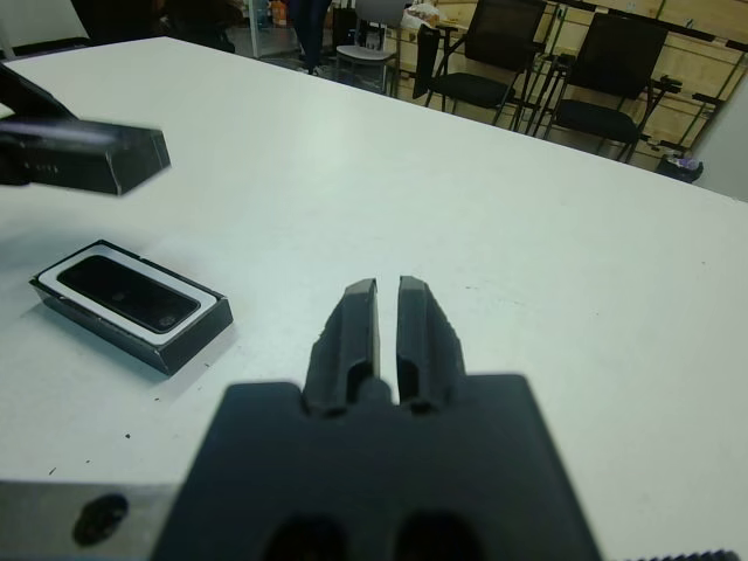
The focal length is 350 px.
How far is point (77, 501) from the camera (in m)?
0.143
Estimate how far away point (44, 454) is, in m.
0.154
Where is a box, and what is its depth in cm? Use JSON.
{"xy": [177, 344], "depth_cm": 18.6}
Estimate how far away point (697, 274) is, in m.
0.335
